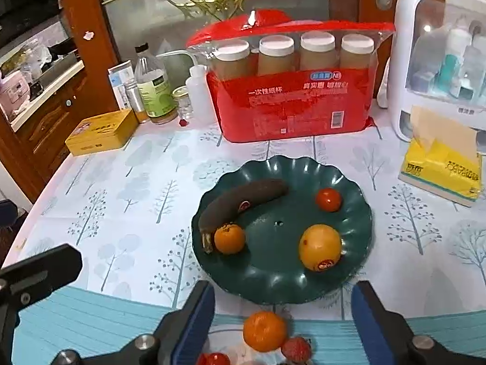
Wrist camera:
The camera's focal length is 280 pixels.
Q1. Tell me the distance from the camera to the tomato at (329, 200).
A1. It's roughly 15.0 inches from the lens.

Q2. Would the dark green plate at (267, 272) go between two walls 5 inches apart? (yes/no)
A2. no

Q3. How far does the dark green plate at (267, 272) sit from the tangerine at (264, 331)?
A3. ~3.5 inches

